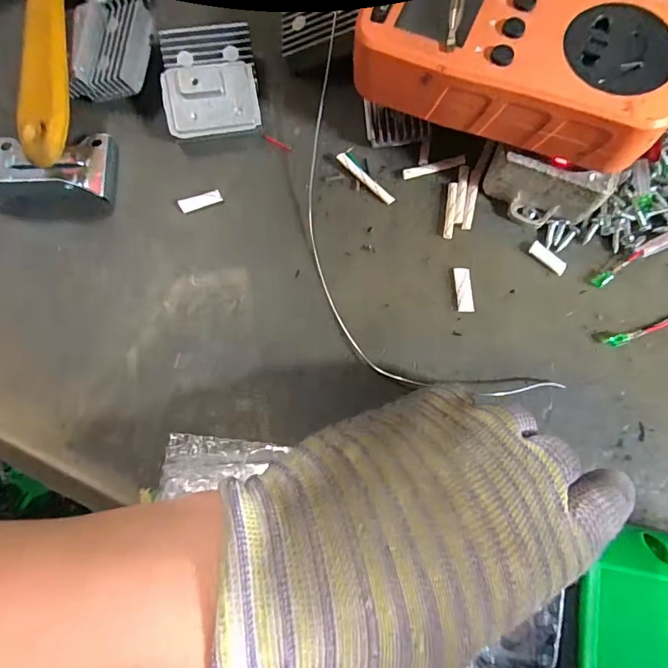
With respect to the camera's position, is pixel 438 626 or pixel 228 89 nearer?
pixel 438 626

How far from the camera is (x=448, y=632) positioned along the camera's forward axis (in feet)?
0.405

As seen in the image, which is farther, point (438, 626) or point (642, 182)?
point (642, 182)

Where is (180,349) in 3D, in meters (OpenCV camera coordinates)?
(-0.074, 0.007, 0.215)

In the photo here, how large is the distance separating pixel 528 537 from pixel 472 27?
0.608 ft

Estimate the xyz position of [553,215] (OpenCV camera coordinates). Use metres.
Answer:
(0.109, -0.059, 0.225)

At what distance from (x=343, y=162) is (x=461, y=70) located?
74 mm

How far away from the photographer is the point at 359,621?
0.127m

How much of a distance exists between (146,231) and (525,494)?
0.203 m

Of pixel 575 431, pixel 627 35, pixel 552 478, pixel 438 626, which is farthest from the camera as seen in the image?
pixel 575 431

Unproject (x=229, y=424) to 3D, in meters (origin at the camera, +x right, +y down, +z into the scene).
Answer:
(-0.048, 0.042, 0.207)

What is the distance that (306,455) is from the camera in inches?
6.46

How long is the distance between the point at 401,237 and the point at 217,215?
9.4cm

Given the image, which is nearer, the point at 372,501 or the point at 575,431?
the point at 372,501

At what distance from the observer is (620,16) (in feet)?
0.580

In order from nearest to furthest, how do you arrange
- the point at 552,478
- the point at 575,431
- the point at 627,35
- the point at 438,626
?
1. the point at 438,626
2. the point at 552,478
3. the point at 627,35
4. the point at 575,431

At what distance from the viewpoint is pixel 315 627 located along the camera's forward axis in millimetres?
128

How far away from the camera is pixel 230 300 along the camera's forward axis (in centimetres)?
22.0

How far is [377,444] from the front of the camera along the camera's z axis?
15.7cm

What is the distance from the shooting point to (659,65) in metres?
0.170

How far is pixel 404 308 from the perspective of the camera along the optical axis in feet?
0.727

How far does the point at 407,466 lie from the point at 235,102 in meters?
0.193

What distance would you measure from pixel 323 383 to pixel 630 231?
0.171 m
